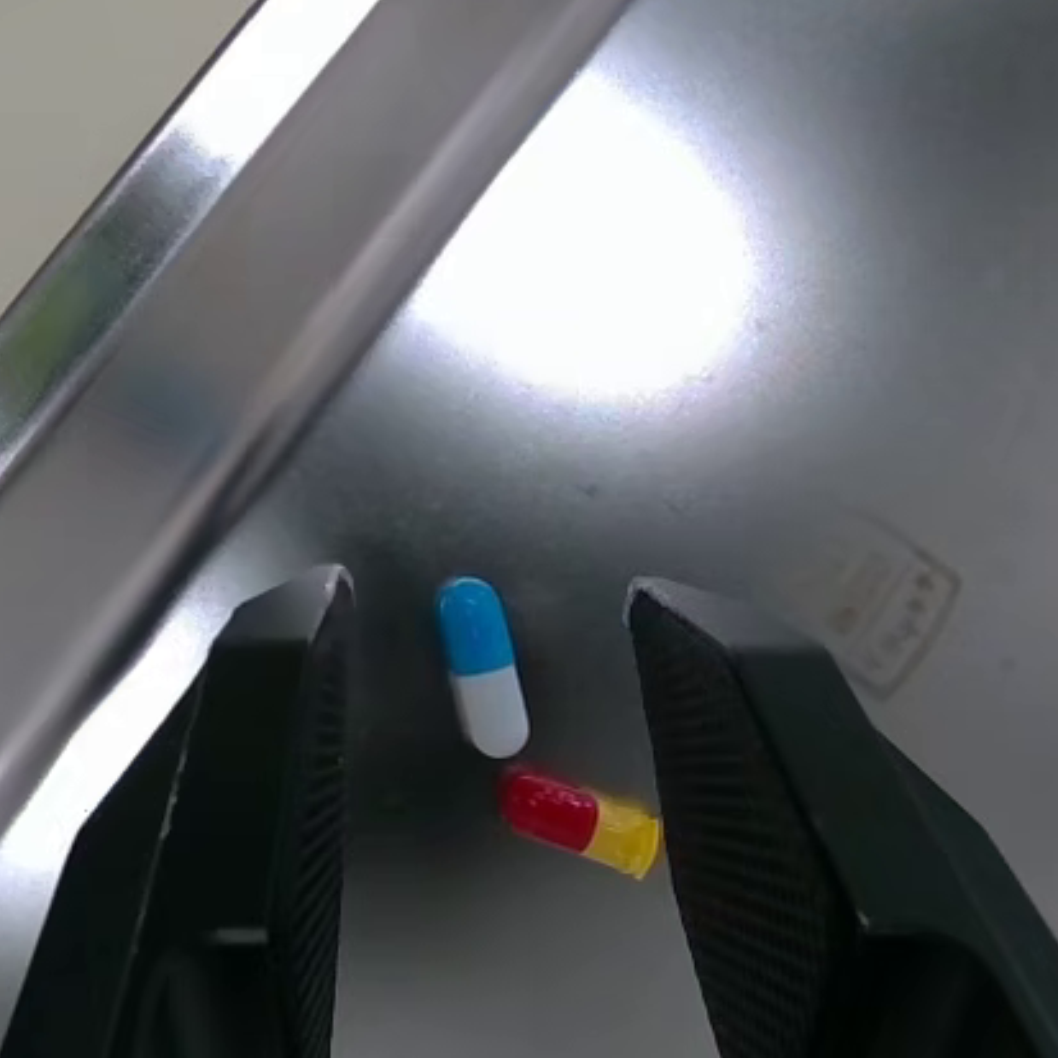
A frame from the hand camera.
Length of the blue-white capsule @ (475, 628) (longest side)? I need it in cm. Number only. 2.3
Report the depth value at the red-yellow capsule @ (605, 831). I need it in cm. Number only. 11.9
